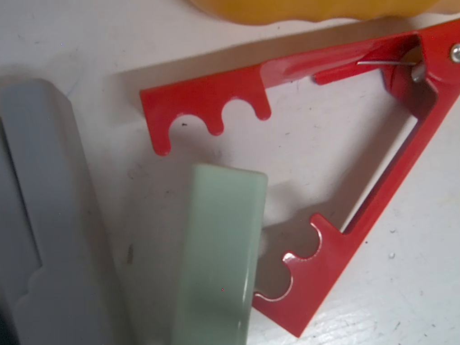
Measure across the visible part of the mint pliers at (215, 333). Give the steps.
Real size ~ 2.6 cm
Opposite edges: (171, 328), (246, 338)
Size in pixels = sqrt((246 - 171)**2 + (338 - 328)**2) = 76 px
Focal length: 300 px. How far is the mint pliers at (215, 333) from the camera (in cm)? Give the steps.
Distance = focal length * real size / size in pixels = 300 * 2.6 / 76 = 10.3 cm
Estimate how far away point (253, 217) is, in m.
0.10
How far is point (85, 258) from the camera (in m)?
0.10
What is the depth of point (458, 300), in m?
0.16
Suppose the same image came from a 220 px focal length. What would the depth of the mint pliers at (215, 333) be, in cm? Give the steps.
Distance = focal length * real size / size in pixels = 220 * 2.6 / 76 = 7.5 cm
